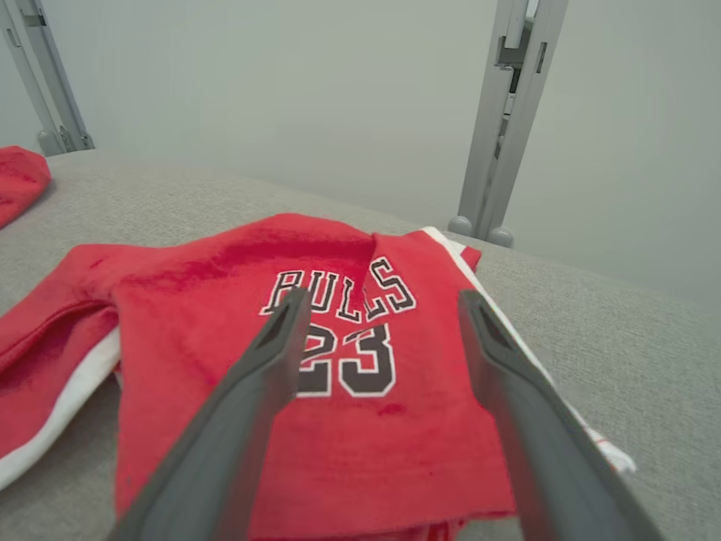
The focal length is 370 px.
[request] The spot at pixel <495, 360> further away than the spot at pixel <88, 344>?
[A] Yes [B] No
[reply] B
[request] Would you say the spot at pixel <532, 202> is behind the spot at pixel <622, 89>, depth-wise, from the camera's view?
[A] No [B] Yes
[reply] B
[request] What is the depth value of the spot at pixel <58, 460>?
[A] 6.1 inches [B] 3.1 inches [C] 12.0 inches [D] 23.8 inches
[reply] A
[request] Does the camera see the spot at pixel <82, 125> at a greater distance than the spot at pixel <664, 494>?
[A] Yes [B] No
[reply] A
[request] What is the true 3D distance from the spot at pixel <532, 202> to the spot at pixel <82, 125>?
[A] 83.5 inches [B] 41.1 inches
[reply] B
